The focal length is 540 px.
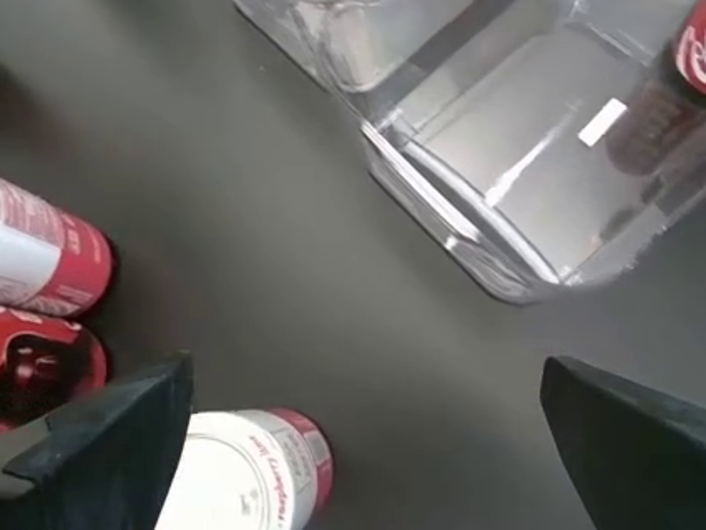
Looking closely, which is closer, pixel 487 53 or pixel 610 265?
pixel 610 265

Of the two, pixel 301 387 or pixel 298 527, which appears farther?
pixel 301 387

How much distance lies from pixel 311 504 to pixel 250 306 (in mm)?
132

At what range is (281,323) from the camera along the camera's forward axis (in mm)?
330

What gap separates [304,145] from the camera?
0.36m

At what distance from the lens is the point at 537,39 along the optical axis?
0.35 meters

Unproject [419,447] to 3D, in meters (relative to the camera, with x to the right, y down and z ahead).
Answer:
(0.037, 0.104, 0.305)

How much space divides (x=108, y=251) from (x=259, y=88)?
151mm

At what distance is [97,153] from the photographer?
1.222ft

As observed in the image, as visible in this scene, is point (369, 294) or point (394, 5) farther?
point (394, 5)

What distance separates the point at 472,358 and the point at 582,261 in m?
0.09

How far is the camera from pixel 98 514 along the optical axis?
66 mm

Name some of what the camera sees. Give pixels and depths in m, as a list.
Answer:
- pinkish-red can [246, 490]: 0.196 m

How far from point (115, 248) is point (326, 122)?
0.17 meters

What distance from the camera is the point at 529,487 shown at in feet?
0.96

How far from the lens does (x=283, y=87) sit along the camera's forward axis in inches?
14.47

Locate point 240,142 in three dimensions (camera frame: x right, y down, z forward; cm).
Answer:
(-7.7, -8.3, 36.1)

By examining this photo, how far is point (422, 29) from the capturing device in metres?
0.36
